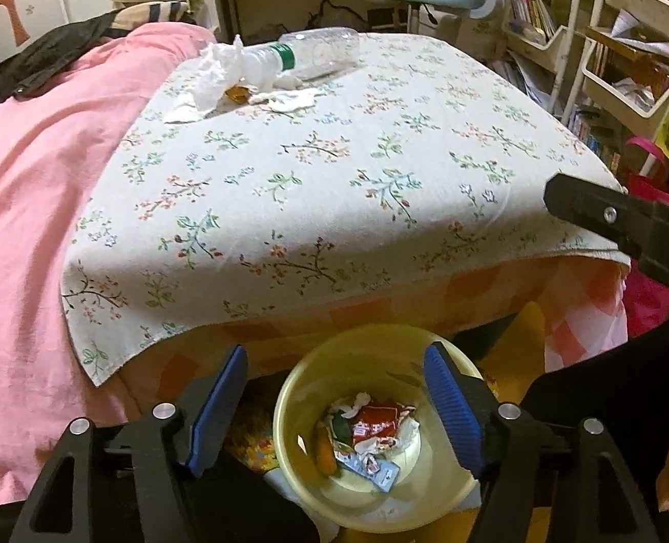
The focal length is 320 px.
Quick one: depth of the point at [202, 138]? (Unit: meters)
0.252

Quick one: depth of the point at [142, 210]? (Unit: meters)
0.192

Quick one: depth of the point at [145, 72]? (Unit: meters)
0.389

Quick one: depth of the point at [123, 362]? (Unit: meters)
0.194

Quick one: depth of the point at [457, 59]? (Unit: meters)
0.392

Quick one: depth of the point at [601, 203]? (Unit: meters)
0.079

